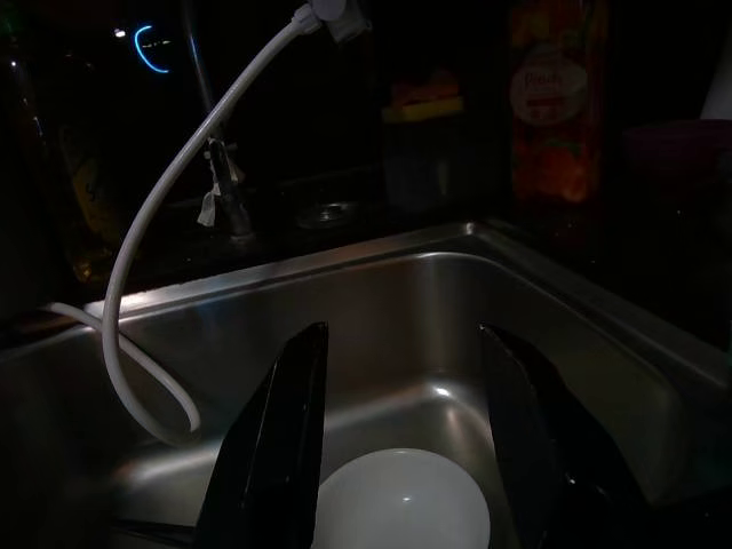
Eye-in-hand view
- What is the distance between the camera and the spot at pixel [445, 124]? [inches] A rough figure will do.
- ~20 in.
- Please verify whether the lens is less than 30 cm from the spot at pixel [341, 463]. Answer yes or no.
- No.
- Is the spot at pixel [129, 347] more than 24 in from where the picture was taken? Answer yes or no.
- No.
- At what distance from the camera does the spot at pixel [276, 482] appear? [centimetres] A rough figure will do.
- ~6 cm.
